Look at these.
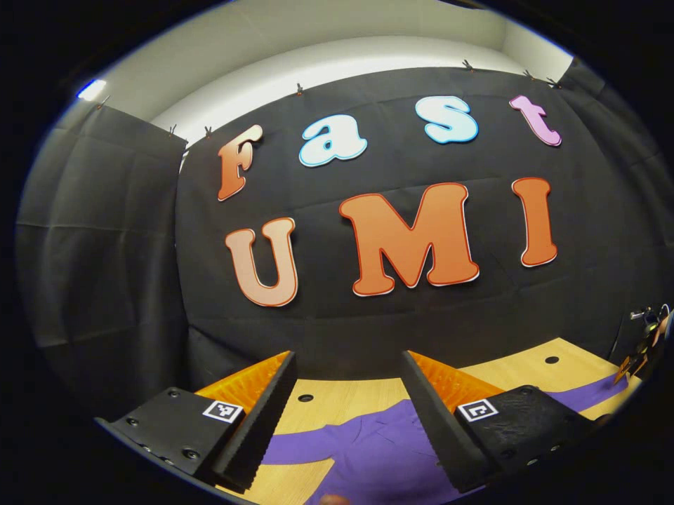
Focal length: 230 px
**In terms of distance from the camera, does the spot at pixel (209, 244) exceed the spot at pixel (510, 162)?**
yes

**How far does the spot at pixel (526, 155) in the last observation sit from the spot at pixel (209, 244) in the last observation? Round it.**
50 inches

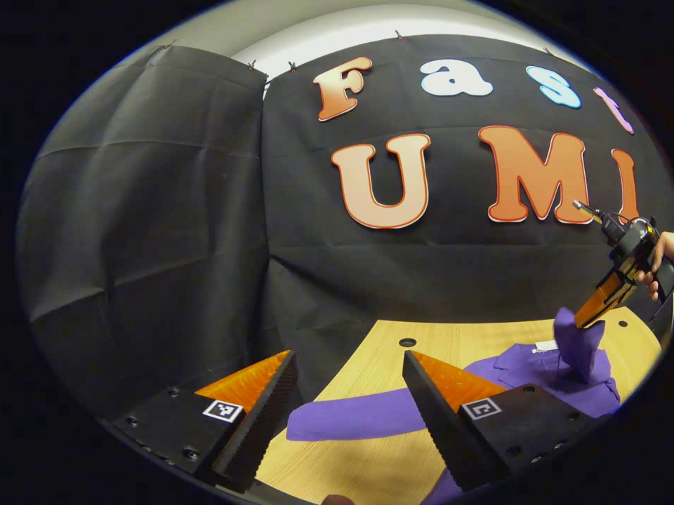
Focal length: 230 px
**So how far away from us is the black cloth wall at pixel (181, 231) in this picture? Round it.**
21 inches

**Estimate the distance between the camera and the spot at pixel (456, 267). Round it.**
24 inches

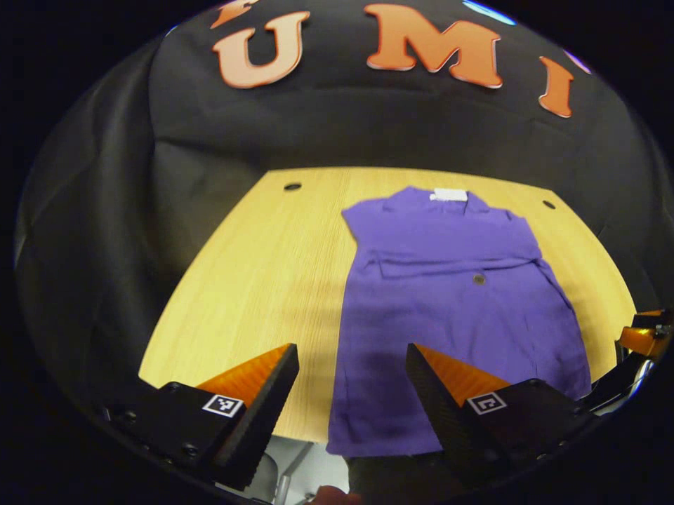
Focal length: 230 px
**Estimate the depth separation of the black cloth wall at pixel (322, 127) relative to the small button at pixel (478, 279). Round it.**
10 inches

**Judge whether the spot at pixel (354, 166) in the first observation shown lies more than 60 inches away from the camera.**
no

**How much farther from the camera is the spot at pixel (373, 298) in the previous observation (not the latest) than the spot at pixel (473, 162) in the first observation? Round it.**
10 inches

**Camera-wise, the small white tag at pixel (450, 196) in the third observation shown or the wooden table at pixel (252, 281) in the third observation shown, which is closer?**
the wooden table

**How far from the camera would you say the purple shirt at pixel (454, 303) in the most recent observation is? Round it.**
11 inches

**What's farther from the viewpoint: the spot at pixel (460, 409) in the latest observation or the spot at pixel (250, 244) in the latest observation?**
the spot at pixel (250, 244) in the latest observation

